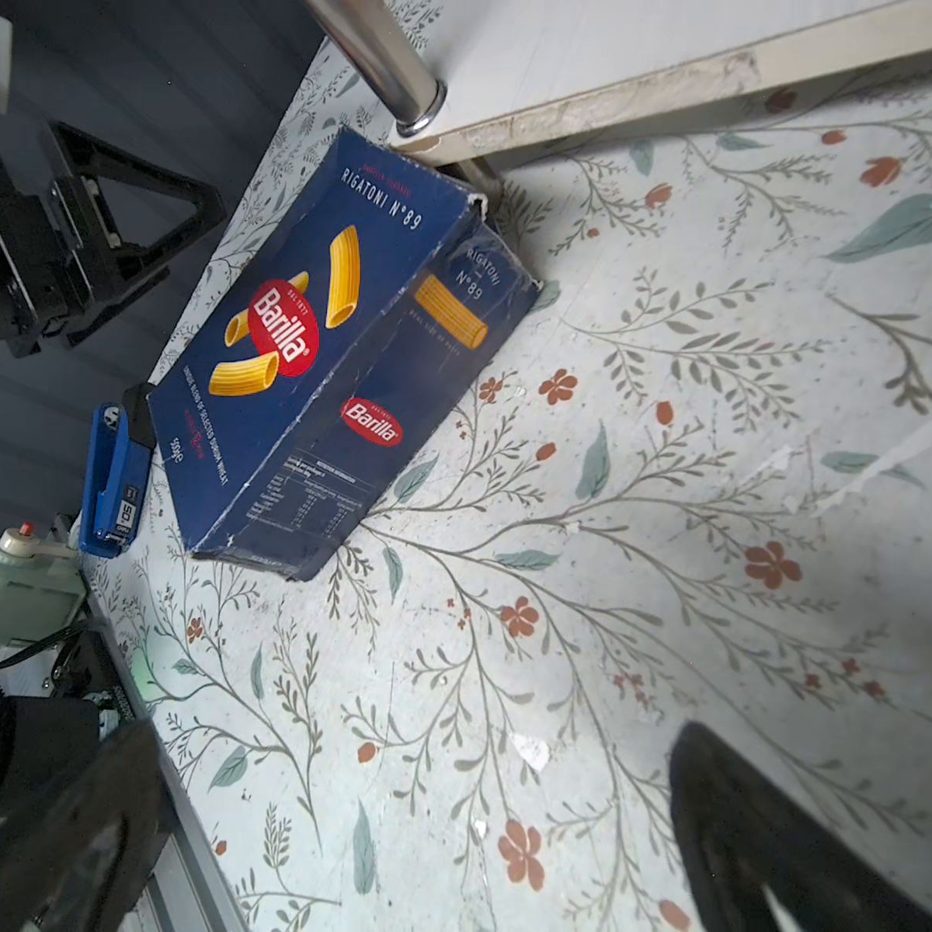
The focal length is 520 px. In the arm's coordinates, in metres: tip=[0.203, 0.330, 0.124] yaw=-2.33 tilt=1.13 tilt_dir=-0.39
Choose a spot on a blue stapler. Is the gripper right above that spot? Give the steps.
Blue stapler: pixel (110, 476)
Spot straight below the gripper: (614, 763)
Offset right in the image ≈ -0.379 m
Offset up in the image ≈ 0.212 m
Image right, in the arm's axes = (cos(yaw), sin(yaw)) = (cos(-2.33), sin(-2.33)) = (-0.688, -0.725)
Image up, in the arm's axes = (-sin(yaw), cos(yaw)) = (0.725, -0.688)
Move = offset right * image right + offset up * image up = -0.379 * (-0.688, -0.725) + 0.212 * (0.725, -0.688) = (0.414, 0.129) m
New position = tip + move = (0.203, 0.330) + (0.414, 0.129) = (0.617, 0.459) m
Distance to move = sqrt(0.414^2 + 0.129^2) = 0.434 m
Lined up (within 0.02 m)? 0.434 >= 0.02, so no
